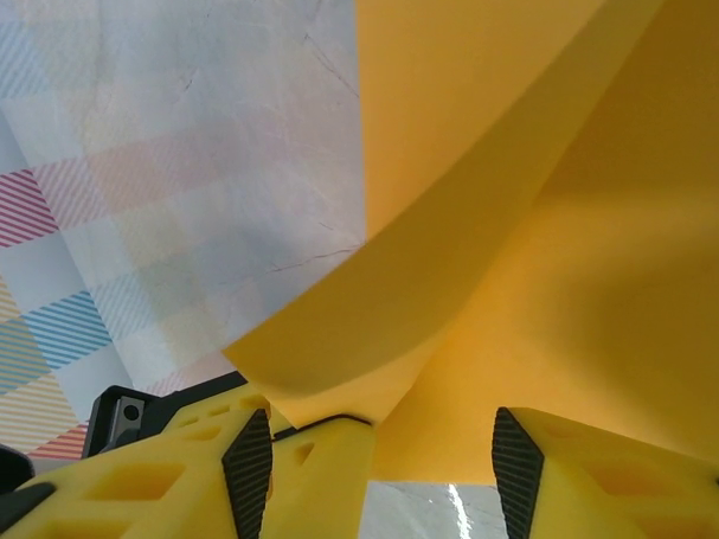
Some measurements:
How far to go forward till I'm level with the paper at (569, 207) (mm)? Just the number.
16
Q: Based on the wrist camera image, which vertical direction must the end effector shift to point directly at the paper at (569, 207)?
up
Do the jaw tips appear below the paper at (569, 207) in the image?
yes
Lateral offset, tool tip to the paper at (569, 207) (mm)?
right: 36
